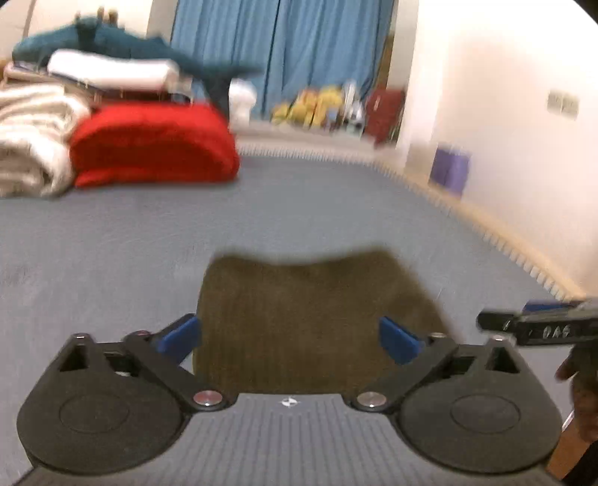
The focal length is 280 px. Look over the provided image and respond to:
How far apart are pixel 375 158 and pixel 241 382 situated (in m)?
1.608

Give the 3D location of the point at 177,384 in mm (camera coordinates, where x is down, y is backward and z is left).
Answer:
(36, -64, 31)

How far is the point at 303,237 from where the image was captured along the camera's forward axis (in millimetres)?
682

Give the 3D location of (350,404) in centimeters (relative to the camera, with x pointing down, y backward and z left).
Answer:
(3.8, -6.0, -1.4)

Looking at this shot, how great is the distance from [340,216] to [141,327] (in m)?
0.651

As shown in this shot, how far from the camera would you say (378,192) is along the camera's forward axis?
115.6cm

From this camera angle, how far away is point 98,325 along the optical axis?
0.330 metres

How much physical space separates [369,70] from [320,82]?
448 millimetres

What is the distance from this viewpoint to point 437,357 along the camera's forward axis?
0.075 metres

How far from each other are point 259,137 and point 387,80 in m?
0.945

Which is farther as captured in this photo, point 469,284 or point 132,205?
point 132,205

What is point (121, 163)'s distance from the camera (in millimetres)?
741

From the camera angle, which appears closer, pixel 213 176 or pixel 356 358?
pixel 356 358

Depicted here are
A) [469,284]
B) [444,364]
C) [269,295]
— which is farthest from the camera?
[469,284]

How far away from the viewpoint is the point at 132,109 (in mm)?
714

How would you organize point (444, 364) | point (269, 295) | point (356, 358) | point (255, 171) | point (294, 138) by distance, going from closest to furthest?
point (444, 364) → point (356, 358) → point (269, 295) → point (255, 171) → point (294, 138)

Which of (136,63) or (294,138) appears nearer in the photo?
(136,63)

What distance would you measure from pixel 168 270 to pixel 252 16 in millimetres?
2050

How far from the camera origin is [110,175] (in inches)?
29.70

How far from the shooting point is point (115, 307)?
0.374 metres

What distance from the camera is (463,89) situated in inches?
46.08

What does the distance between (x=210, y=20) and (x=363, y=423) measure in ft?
7.516

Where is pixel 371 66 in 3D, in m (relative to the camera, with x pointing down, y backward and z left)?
(-1.530, -1.878, -0.662)
